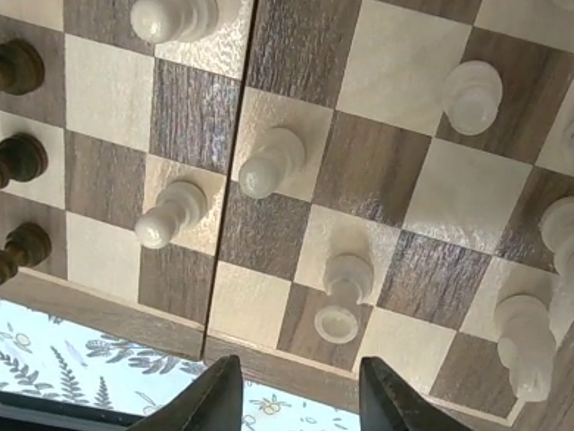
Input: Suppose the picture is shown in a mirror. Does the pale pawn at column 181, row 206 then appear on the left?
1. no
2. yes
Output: 1
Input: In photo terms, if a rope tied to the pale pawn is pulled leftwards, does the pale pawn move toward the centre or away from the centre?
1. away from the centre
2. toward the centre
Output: 1
